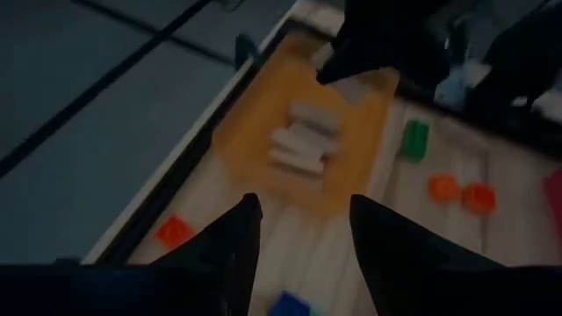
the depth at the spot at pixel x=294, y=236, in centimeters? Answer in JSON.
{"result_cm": 34.9}
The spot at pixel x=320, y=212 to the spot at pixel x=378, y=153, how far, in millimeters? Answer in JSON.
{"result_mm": 139}
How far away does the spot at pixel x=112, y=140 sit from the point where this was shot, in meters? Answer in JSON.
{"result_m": 1.323}
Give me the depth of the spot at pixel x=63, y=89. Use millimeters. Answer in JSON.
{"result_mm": 1444}
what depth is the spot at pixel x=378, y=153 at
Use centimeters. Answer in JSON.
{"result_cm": 43.0}
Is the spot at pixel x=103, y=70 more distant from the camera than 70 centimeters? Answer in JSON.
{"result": true}
